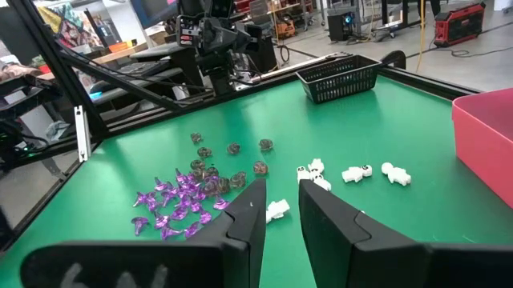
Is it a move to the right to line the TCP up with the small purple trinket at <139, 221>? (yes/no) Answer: No
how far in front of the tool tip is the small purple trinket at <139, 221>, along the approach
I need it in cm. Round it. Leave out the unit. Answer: 20
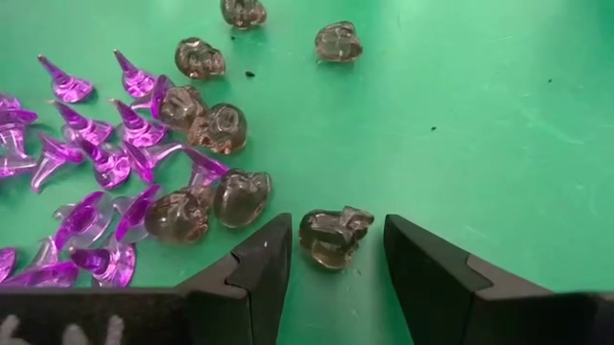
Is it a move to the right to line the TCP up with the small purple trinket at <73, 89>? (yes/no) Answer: No
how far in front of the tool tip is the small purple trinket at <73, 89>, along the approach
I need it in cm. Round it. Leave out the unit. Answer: 6
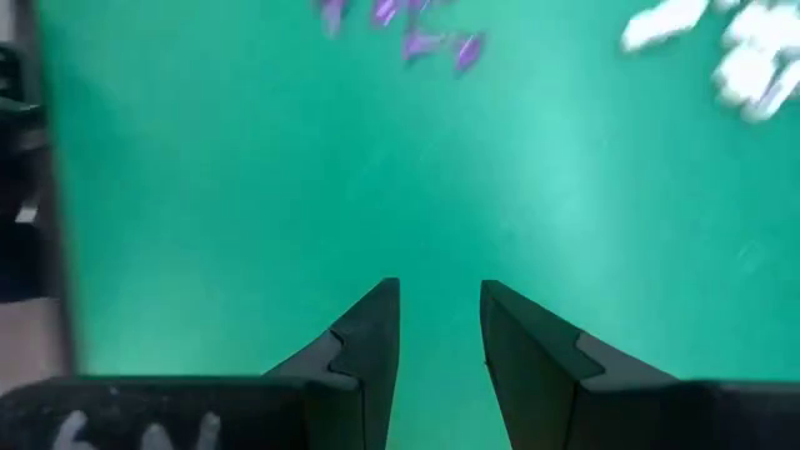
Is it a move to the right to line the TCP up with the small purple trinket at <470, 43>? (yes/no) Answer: Yes
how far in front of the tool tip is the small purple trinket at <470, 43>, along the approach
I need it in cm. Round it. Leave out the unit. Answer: 16
